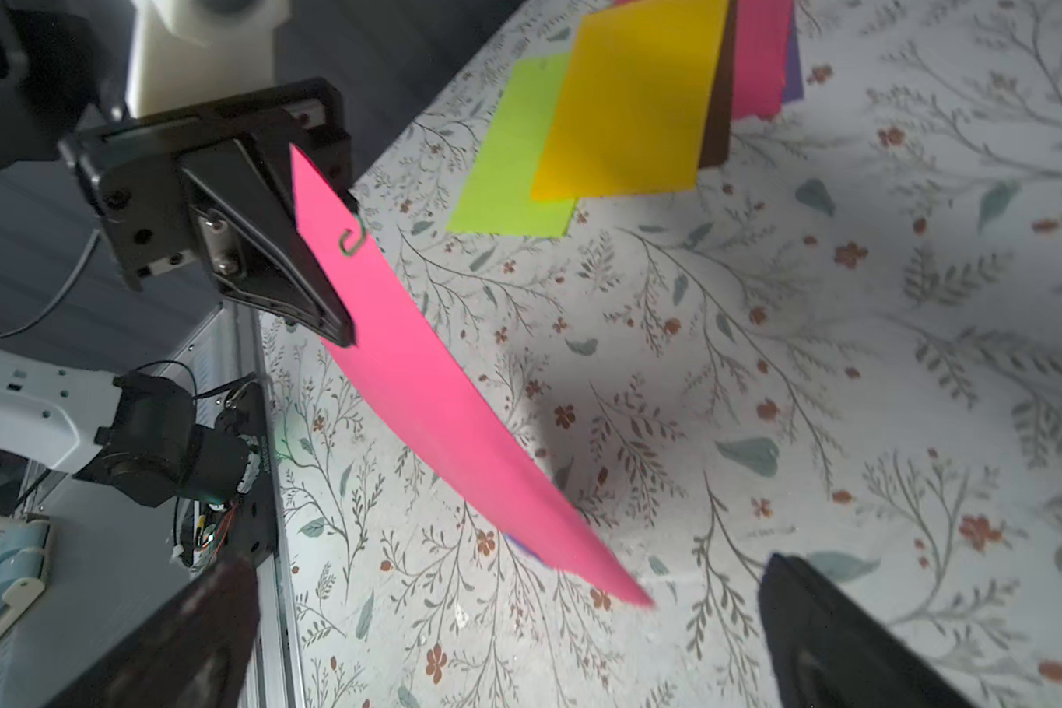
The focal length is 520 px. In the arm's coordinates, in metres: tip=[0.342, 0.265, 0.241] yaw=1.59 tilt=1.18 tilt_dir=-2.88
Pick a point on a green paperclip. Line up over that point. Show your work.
Green paperclip: at (351, 241)
Going straight down, the gripper lands at: (754, 669)
Gap right in the image ≈ -0.052 m
Gap up in the image ≈ 0.091 m
Image right, in the arm's axes = (cos(yaw), sin(yaw)) = (cos(1.59), sin(1.59)) = (-0.019, 1.000)
Image up, in the arm's axes = (-sin(yaw), cos(yaw)) = (-1.000, -0.019)
Move = gap right * image right + gap up * image up = -0.052 * (-0.019, 1.000) + 0.091 * (-1.000, -0.019) = (-0.090, -0.054) m
Target = tip + move = (0.342, 0.265) + (-0.090, -0.054) = (0.252, 0.211) m
Length of the move = sqrt((-0.090)^2 + (-0.054)^2) = 0.105 m
Lined up already (within 0.02 m)? 0.105 >= 0.02, so no
